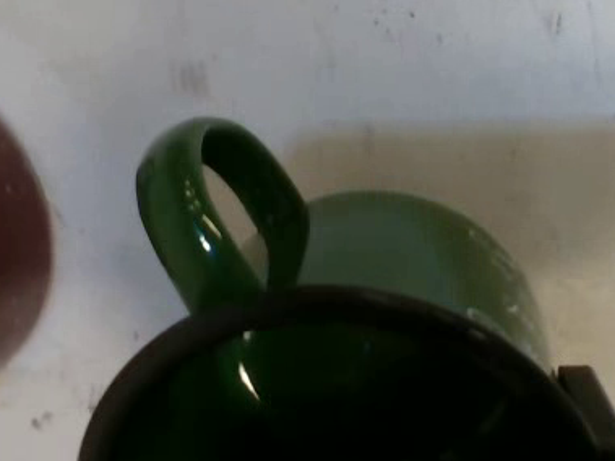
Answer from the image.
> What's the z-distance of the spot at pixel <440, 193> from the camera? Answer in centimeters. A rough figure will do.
It's about 24 cm away.
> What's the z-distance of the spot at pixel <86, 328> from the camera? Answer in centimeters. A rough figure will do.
It's about 27 cm away.
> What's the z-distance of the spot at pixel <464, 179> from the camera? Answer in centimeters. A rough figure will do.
It's about 24 cm away.
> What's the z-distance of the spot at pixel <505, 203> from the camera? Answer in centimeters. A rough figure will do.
It's about 24 cm away.
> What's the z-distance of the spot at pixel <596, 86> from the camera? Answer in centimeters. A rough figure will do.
It's about 23 cm away.
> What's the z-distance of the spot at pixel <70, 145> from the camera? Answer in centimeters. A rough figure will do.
It's about 26 cm away.
